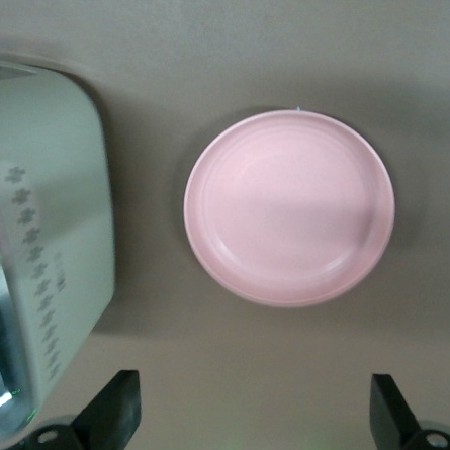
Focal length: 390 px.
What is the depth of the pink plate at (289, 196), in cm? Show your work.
Physical size ~ 20.0 cm
Opposite edges: (184, 208), (393, 208)
Apparent size = 393 - 184 = 209 px
Distance = focal length * physical size / apparent size = 390 * 20.0 / 209 = 37.3 cm
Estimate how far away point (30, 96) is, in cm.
26.5
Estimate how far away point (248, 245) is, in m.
0.403
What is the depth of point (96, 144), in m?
0.334
